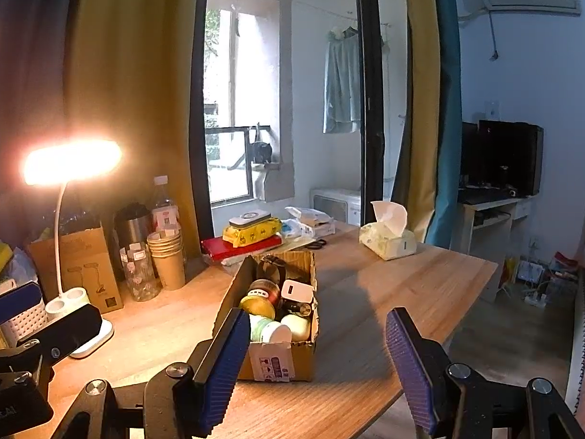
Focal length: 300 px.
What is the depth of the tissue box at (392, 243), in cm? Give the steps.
Actual size ≈ 14.6 cm
Opposite edges: (359, 233), (416, 250)
Apparent size = sqrt((416 - 359)^2 + (250 - 233)^2) = 59 px
Depth = focal length * actual size / apparent size = 300 * 14.6 / 59 = 74.2 cm
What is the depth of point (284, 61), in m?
2.299
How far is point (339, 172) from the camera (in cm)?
277.4
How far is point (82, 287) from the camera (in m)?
0.415
